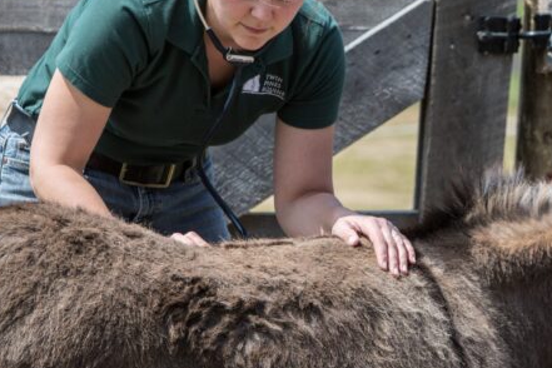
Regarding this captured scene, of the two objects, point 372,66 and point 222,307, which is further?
point 372,66

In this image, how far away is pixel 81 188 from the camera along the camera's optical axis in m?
5.86

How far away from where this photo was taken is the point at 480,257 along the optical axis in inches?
235

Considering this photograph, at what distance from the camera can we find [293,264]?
18.3 ft

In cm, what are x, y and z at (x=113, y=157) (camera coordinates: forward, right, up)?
(678, -55, 9)

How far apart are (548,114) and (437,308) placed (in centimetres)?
327

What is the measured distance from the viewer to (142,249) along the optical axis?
536 centimetres

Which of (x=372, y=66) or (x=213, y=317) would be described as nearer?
(x=213, y=317)

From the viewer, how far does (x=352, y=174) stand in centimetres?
2301

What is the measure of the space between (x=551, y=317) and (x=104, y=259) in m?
1.50

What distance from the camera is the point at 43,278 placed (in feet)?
16.6

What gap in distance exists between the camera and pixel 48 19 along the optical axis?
8.36m

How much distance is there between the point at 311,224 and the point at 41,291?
1.72m

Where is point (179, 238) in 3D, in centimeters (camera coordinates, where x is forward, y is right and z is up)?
(578, -28, -16)

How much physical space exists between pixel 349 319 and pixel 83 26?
1.28 meters

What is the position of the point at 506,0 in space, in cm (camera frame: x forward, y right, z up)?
(861, 99, 79)

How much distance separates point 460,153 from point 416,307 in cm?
318

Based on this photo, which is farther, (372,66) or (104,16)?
(372,66)

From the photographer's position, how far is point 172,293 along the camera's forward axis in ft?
17.0

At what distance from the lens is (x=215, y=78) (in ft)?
21.2

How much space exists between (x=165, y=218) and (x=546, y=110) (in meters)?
2.36
